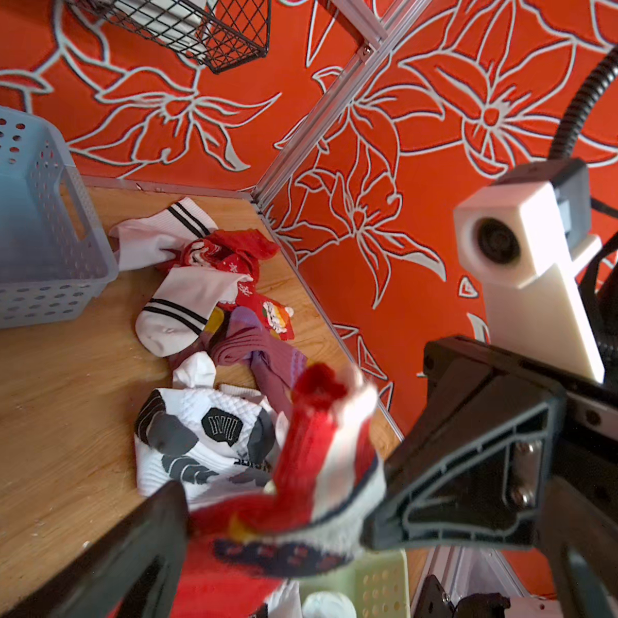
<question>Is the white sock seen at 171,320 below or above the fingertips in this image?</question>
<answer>The white sock seen at 171,320 appears above the fingertips in the image.</answer>
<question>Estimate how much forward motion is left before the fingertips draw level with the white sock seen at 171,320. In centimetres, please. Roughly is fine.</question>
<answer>The white sock seen at 171,320: 30 centimetres.</answer>
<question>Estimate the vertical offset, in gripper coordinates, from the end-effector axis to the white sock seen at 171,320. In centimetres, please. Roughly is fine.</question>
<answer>Go 12 centimetres down.</answer>
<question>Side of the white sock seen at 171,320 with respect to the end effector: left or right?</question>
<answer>Left, that's it.</answer>
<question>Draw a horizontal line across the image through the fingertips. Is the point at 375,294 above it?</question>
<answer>Yes.</answer>
